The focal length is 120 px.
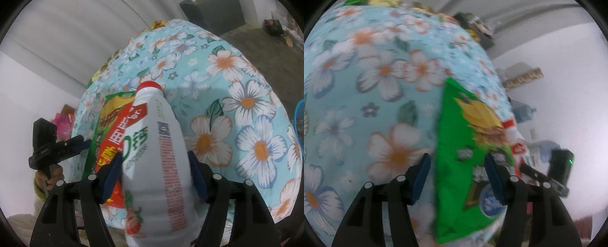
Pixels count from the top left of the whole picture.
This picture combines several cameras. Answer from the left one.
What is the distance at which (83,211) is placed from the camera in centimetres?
4.1

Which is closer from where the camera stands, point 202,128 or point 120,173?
point 120,173

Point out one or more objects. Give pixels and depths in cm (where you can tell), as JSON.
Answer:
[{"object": "green bag", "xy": [106, 121]}, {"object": "white milk bottle", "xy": [156, 152], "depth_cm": 8.8}, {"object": "blue floral cloth", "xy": [237, 113], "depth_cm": 12.5}, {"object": "dark box", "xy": [211, 17]}]

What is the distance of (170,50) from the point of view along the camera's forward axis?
10.08 inches

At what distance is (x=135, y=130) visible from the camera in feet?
0.335

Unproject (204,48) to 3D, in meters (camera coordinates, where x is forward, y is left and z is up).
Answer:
(0.196, -0.107, 0.165)

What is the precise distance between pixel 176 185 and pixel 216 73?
17.9cm

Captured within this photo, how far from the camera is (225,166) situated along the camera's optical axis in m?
0.114

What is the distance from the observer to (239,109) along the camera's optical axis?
124mm

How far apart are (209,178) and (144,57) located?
345 mm

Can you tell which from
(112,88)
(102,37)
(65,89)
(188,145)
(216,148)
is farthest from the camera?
(65,89)

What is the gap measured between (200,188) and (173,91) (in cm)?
16.8

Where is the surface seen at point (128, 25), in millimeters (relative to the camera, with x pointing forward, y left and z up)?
(727, 230, 866)

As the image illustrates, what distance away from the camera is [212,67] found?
0.560 feet

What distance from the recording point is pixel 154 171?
0.079 meters

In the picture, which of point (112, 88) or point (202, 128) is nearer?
point (202, 128)

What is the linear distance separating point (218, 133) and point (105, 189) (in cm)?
13.7

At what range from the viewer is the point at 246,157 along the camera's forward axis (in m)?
0.100
